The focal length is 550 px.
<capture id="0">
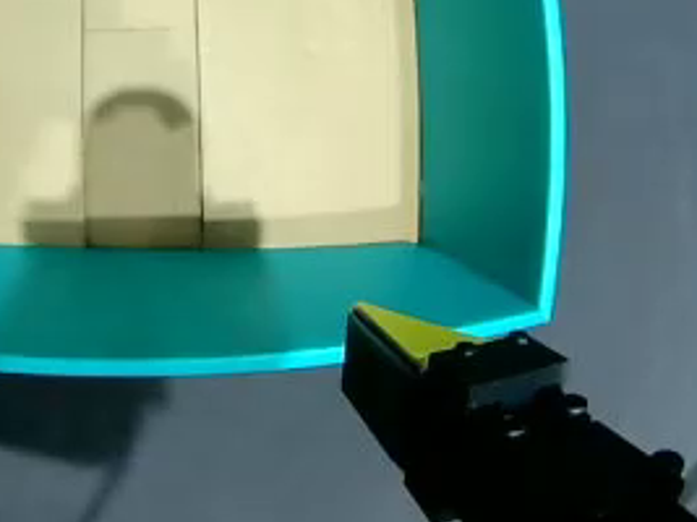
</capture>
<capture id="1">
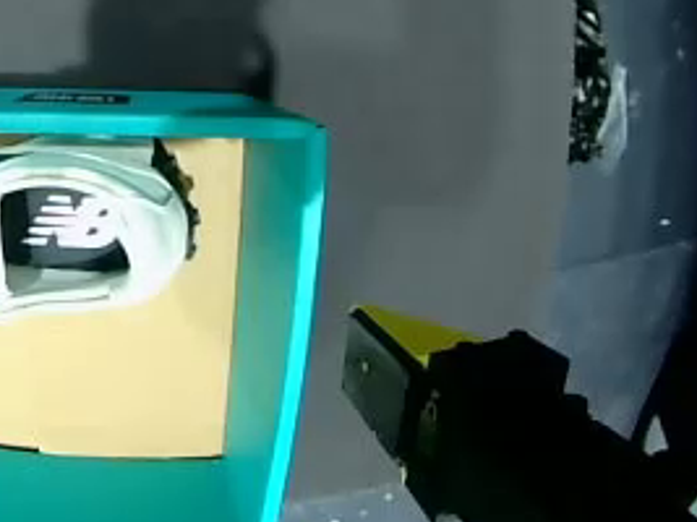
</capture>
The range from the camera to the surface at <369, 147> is 38.4 cm.
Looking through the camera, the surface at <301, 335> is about 26.0 cm away.
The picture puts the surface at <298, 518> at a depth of 146.9 cm.
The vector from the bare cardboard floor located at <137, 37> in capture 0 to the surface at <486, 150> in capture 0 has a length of 20.7 cm.
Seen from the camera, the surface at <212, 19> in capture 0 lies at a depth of 29.1 cm.
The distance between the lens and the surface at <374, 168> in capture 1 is 39.1 cm.
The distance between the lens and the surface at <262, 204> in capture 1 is 31.0 cm.
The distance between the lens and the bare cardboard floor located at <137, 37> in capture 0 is 27.9 cm.
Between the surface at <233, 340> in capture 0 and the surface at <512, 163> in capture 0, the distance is 15.7 cm.
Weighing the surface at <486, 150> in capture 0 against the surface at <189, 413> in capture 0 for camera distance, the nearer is the surface at <486, 150> in capture 0.
